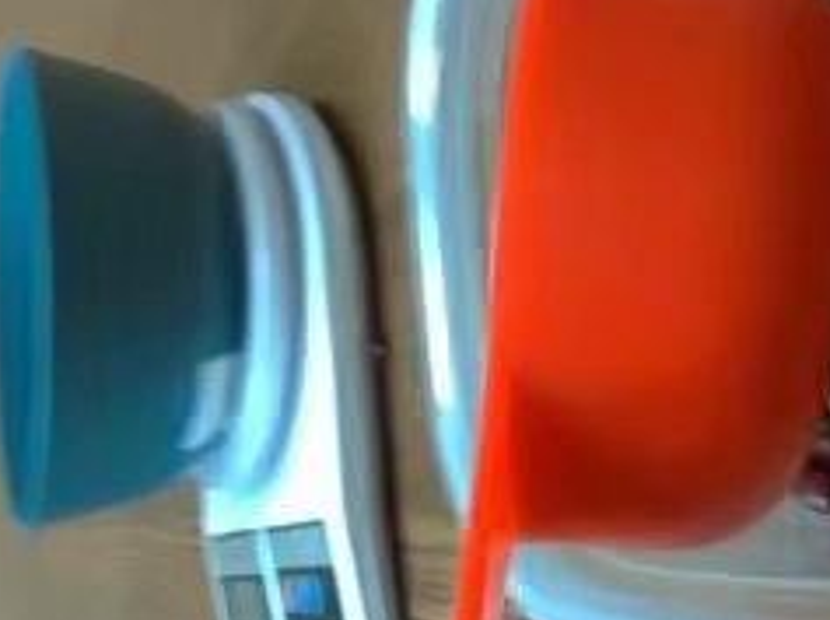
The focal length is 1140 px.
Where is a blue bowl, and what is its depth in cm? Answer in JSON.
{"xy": [120, 264], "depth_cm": 33.6}
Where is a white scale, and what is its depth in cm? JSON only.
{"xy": [288, 474], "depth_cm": 38.5}
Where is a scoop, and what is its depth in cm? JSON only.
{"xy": [681, 159], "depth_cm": 8.9}
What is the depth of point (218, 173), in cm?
37.3
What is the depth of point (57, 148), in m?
0.33
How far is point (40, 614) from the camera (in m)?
1.06
